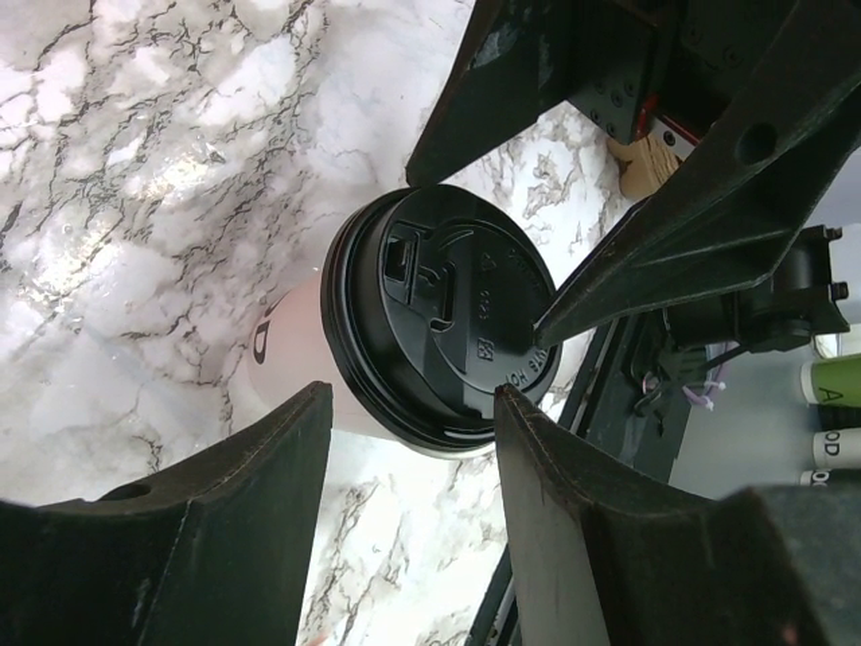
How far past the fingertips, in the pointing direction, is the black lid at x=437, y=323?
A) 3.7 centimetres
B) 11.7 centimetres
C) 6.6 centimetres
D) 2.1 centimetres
D) 2.1 centimetres
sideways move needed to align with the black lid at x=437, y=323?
Right 0.7 centimetres
